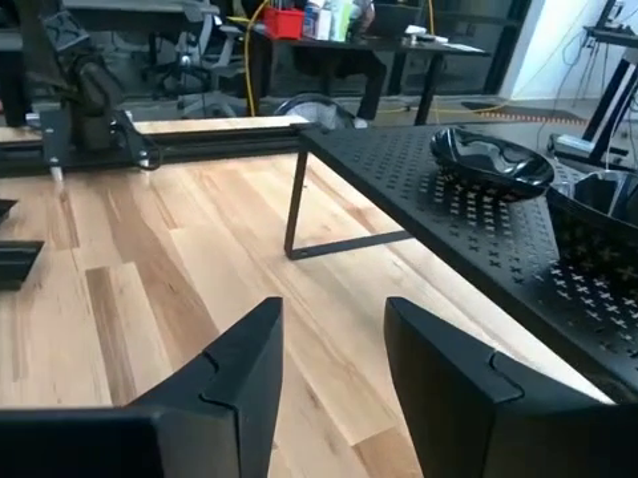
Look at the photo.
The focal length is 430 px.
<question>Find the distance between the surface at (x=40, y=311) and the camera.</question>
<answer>It's roughly 0.34 m from the lens.</answer>
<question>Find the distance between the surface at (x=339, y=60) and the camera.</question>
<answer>It's roughly 3.02 m from the lens.</answer>
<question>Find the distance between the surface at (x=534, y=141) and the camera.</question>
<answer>It's roughly 3.58 m from the lens.</answer>
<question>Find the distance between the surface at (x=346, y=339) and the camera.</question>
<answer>It's roughly 0.37 m from the lens.</answer>
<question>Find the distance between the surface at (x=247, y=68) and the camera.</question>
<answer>It's roughly 2.46 m from the lens.</answer>
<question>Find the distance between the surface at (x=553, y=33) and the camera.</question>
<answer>It's roughly 4.08 m from the lens.</answer>
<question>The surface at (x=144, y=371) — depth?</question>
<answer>The depth is 0.31 m.</answer>
